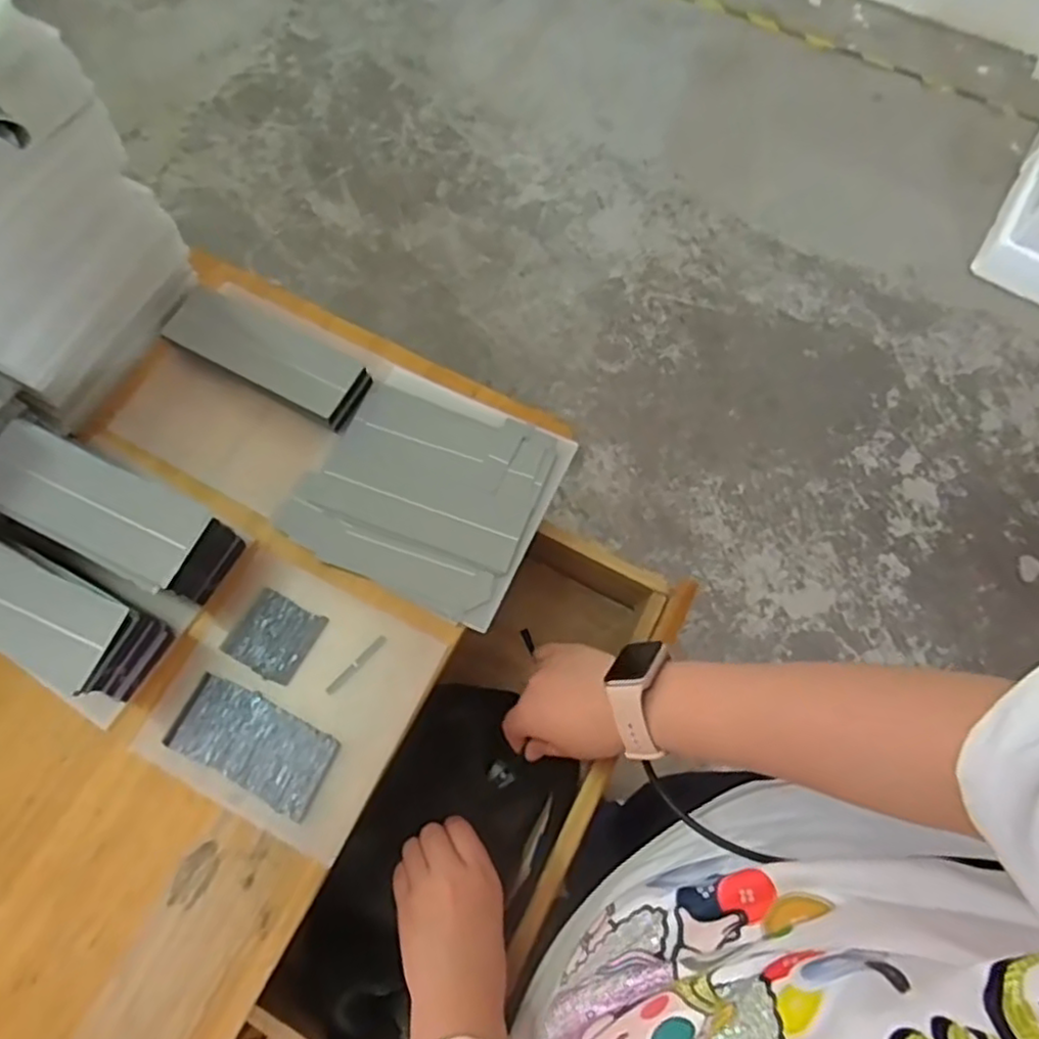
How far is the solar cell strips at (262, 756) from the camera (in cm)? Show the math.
Edge pixels: (185, 703), (321, 784)
Actual size: about 10.4 cm
Apparent size = sqrt((321 - 185)^2 + (784 - 703)^2) = 158 px
Focal length: about 690 px
Depth = focal length * actual size / apparent size = 690 * 10.4 / 158 = 45.4 cm
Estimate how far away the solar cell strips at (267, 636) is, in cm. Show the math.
Edge pixels: (295, 603), (251, 670)
Actual size: about 5.6 cm
Apparent size = sqrt((295 - 251)^2 + (670 - 603)^2) = 80 px
Depth = focal length * actual size / apparent size = 690 * 5.6 / 80 = 48.3 cm
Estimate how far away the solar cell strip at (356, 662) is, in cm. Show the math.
Edge pixels: (327, 693), (385, 637)
Actual size: about 5.5 cm
Apparent size = sqrt((385 - 327)^2 + (693 - 637)^2) = 81 px
Depth = focal length * actual size / apparent size = 690 * 5.5 / 81 = 46.9 cm
